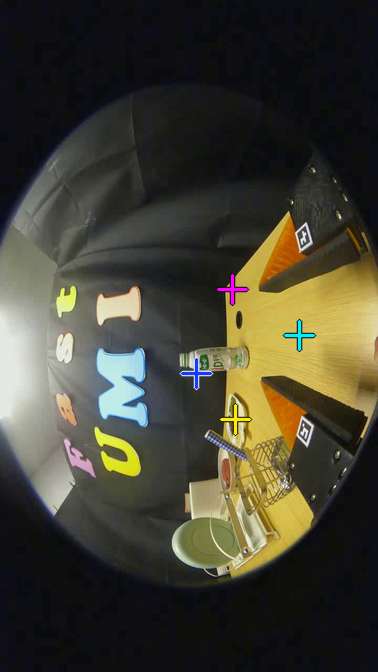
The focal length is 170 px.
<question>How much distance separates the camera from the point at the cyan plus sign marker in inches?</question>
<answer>about 7.7 in</answer>
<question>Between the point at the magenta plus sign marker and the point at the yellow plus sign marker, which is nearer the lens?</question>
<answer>the point at the yellow plus sign marker</answer>
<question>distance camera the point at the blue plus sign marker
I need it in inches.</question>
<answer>about 26.2 in</answer>
